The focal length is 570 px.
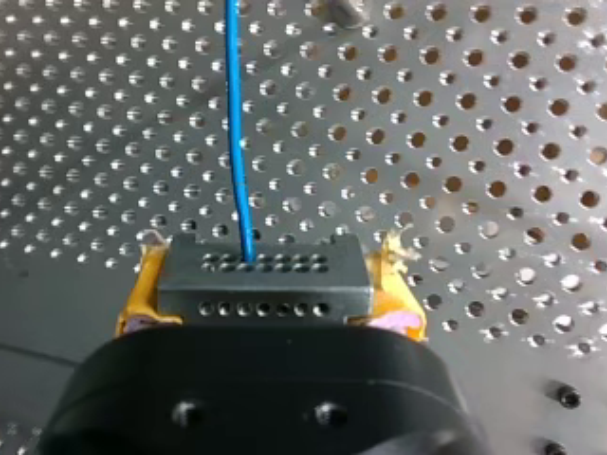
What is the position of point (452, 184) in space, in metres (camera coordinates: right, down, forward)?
(0.074, -0.021, 0.291)

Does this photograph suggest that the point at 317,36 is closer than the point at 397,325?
No

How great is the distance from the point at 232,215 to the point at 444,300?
123 millimetres

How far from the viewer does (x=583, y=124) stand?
272mm

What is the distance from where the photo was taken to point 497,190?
0.939ft

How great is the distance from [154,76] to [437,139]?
0.528ft

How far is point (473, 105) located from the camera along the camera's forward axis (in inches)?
11.19

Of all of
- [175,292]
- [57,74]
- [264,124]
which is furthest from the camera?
[57,74]

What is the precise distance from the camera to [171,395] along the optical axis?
0.242 ft

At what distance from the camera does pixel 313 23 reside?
0.296 meters

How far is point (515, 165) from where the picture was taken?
0.923 ft

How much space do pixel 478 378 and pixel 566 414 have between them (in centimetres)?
4.2

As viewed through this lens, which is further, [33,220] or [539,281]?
[33,220]

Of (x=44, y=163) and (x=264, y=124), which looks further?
(x=44, y=163)

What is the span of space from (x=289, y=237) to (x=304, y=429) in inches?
9.69

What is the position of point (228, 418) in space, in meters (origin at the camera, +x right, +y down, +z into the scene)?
(-0.009, 0.024, 0.071)

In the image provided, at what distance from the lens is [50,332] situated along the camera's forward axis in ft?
1.179

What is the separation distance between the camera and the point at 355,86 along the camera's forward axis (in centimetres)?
29.5

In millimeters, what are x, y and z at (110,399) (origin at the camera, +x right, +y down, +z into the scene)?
(-25, 23, 73)

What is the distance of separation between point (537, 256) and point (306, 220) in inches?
4.54

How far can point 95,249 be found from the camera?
0.345m

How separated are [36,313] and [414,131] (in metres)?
0.262

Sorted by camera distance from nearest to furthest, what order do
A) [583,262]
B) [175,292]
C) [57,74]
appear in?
[175,292] → [583,262] → [57,74]
